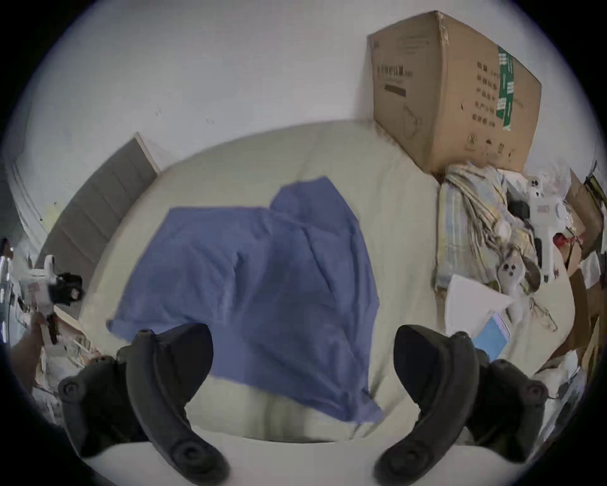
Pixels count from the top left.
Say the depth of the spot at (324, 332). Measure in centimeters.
23.7 cm.

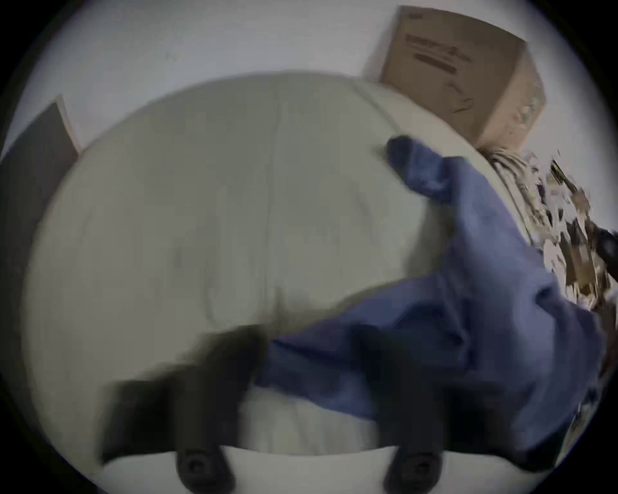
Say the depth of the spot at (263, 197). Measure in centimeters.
15.4 cm.

